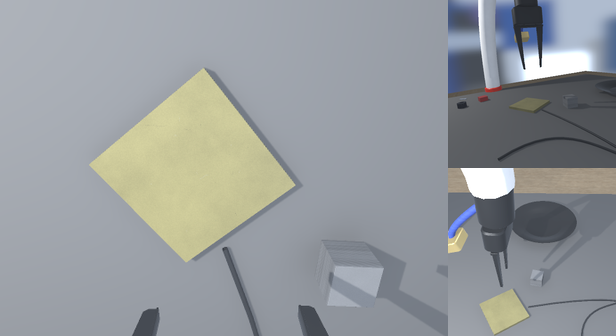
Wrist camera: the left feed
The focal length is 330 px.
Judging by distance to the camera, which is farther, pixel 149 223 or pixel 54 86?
pixel 149 223

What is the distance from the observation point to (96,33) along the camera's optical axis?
0.204 metres

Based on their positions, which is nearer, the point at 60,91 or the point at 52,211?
the point at 60,91

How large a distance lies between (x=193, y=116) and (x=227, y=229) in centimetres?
8.5

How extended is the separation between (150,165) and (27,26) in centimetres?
11.2

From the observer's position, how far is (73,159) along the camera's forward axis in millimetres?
230

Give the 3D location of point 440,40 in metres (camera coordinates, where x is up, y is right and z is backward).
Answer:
(0.079, 0.135, -0.209)

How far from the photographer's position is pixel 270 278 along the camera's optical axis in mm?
267

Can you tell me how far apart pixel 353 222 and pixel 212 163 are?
0.116 m

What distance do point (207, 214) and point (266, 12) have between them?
0.137 metres

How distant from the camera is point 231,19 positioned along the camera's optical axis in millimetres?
202

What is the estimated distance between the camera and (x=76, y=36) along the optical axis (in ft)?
0.669

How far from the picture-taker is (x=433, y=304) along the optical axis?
279 mm

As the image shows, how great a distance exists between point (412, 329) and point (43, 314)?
31.1cm

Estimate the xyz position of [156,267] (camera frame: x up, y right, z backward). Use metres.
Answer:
(-0.078, -0.053, -0.262)

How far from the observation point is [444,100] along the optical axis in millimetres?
222

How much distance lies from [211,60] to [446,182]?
0.617 feet

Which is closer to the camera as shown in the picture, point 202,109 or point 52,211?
point 202,109

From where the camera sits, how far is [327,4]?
7.90 inches

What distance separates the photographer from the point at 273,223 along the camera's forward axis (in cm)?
25.1

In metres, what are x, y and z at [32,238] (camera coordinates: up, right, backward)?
(-0.053, -0.144, -0.251)
